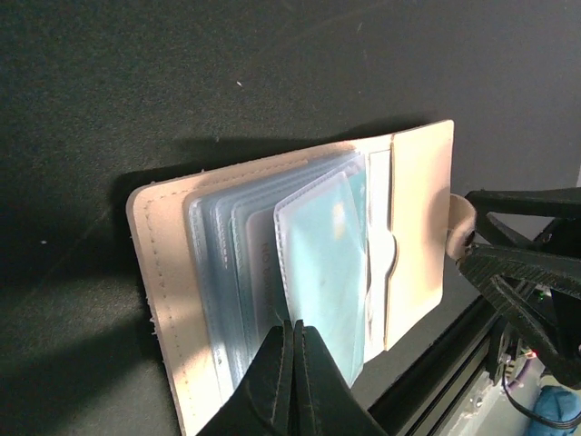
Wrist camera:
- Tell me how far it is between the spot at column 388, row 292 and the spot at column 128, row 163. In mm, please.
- 124 mm
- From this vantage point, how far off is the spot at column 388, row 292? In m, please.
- 0.162 m
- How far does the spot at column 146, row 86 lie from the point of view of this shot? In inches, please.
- 3.1 in
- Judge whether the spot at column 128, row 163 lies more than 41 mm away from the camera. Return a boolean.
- true
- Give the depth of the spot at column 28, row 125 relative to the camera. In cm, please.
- 6.6 cm
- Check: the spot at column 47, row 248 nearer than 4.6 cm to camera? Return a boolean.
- false
